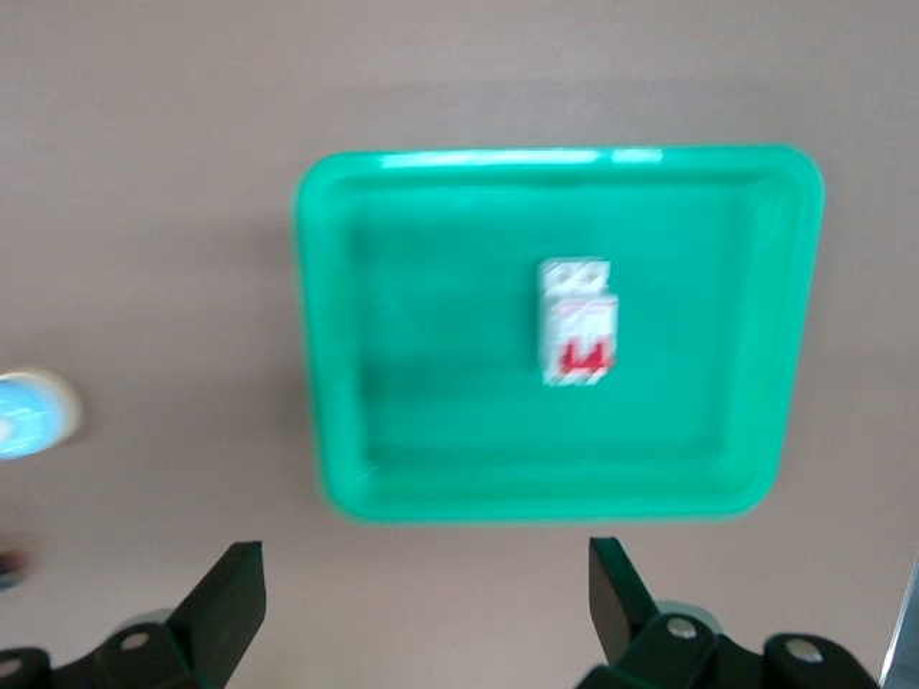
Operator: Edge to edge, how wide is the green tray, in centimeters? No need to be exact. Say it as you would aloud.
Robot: thirty-four centimetres
